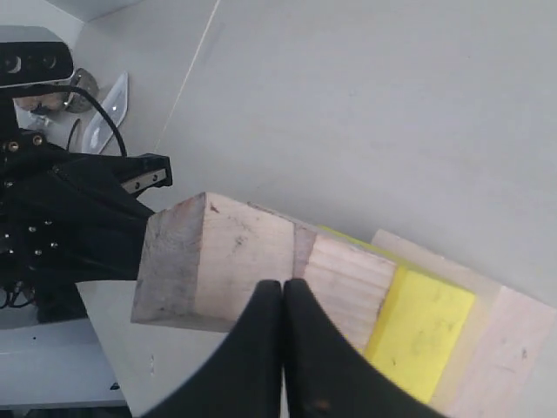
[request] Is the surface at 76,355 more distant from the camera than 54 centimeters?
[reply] yes
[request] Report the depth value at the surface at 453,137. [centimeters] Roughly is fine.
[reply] around 34 centimeters
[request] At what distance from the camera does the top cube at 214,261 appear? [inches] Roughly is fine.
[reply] around 5 inches
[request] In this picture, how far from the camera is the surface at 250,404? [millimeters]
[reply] around 62 millimeters
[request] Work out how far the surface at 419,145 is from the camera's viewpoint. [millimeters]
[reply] around 365 millimeters
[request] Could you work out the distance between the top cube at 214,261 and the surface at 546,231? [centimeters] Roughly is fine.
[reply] around 24 centimeters
